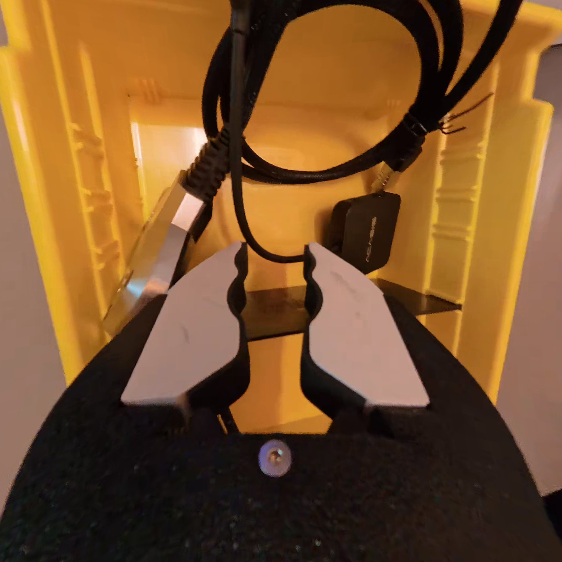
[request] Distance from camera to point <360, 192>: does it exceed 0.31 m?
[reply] No
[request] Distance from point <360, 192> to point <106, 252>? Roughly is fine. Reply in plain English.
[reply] About 0.18 m apart.
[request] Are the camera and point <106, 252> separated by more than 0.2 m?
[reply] No
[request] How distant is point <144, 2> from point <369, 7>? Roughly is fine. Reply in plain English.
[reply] Around 0.08 m.
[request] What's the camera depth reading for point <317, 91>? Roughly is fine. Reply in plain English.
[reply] Point <317, 91> sits about 0.17 m away.
